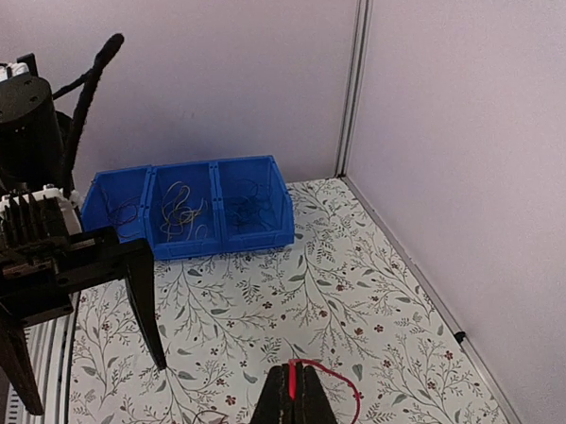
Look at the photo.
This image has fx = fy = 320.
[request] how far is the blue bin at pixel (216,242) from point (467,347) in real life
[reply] 54.5 cm
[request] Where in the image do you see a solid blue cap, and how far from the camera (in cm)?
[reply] not found
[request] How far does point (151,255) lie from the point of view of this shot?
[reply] 20.6 cm
